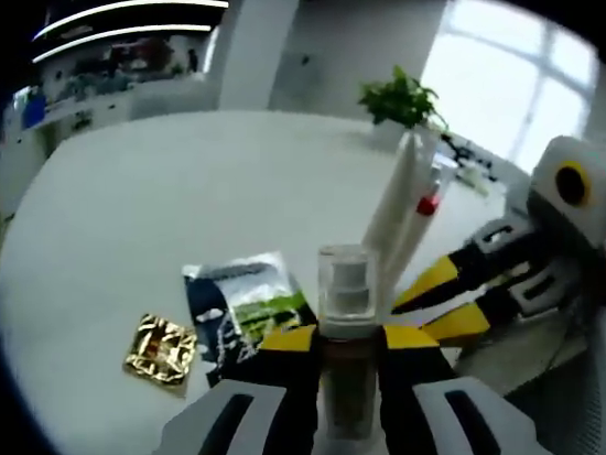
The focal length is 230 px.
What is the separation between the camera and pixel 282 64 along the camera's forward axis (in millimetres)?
2755

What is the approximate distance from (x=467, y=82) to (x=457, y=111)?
12.99 inches

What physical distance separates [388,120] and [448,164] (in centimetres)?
80.6

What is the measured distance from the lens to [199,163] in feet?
1.466

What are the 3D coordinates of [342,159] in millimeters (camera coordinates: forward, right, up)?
(634, 107, 192)

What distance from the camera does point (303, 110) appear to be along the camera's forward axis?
9.222 feet

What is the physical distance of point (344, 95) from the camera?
2366mm

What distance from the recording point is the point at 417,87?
0.807m

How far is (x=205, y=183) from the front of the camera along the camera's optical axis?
386 millimetres

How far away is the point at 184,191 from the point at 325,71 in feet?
9.128

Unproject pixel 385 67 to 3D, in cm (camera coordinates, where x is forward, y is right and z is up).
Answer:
(193.6, 79.2, 169.2)

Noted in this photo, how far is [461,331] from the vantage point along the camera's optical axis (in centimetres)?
9.3

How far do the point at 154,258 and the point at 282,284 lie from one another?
0.155 meters

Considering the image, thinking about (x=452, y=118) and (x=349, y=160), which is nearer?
(x=349, y=160)

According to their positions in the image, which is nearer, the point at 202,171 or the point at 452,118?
the point at 202,171

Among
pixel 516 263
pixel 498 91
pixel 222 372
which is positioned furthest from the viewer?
pixel 498 91

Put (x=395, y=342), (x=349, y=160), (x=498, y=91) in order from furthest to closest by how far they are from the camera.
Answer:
(x=498, y=91) > (x=349, y=160) > (x=395, y=342)

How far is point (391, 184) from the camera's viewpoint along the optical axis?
5.33 inches

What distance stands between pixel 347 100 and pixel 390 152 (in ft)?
6.168

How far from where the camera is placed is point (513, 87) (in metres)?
1.111

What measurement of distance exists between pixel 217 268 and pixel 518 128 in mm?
2313

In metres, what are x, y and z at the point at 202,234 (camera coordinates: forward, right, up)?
(0.282, -0.130, -0.008)
